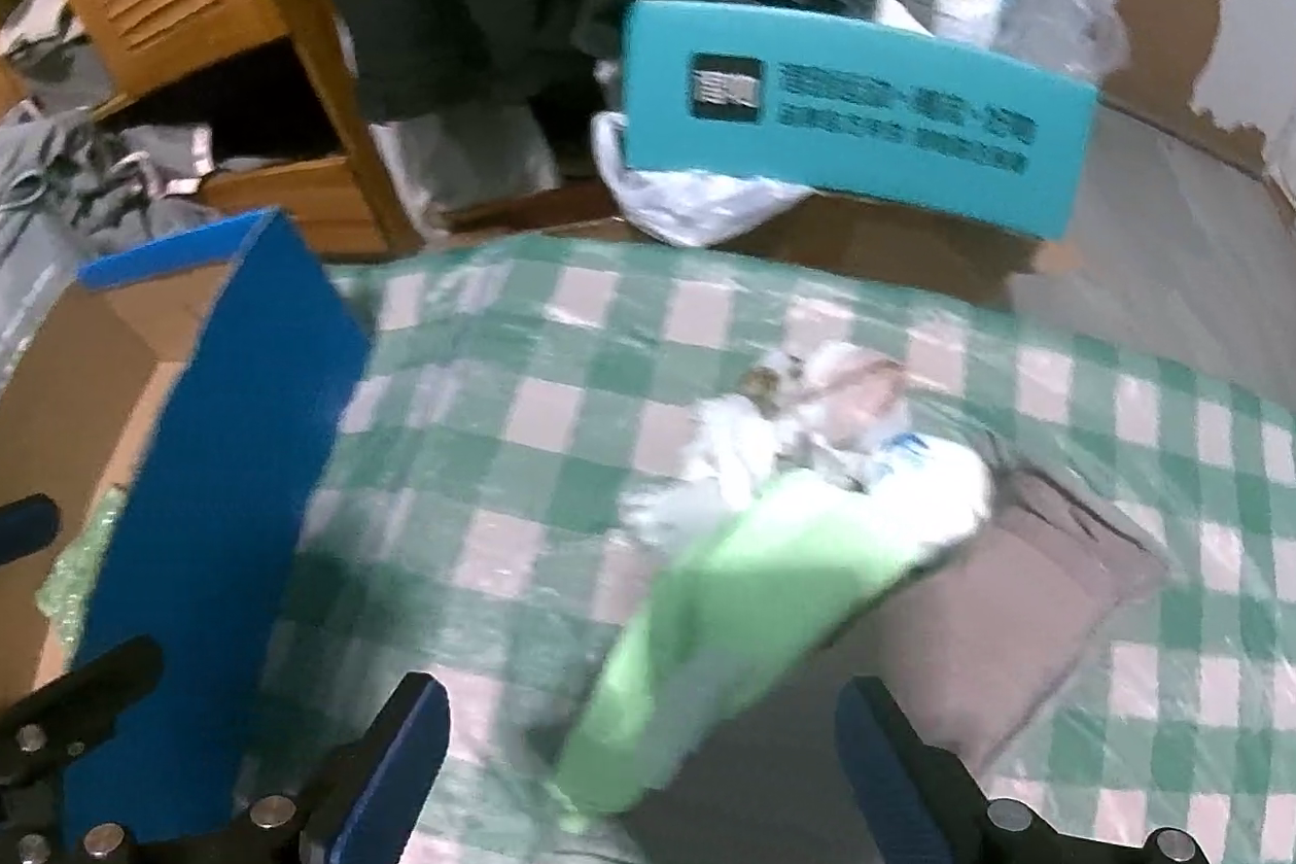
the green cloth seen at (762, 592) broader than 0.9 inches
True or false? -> True
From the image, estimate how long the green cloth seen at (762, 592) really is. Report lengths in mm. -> 158
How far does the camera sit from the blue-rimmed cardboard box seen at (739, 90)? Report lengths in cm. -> 36.4
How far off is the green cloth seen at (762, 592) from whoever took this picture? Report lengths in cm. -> 21.3
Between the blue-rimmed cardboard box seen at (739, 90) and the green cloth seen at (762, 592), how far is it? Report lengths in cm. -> 35.8
